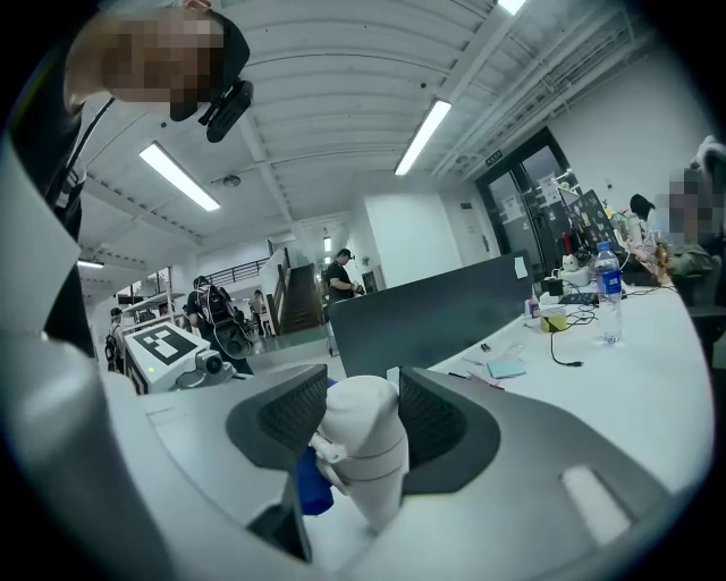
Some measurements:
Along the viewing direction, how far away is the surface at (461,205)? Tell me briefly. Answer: About 2.91 m.
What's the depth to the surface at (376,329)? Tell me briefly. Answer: 0.40 m from the camera.
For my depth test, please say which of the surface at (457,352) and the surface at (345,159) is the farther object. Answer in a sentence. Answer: The surface at (345,159) is more distant.
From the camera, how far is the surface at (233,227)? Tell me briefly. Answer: 2.95 m from the camera.
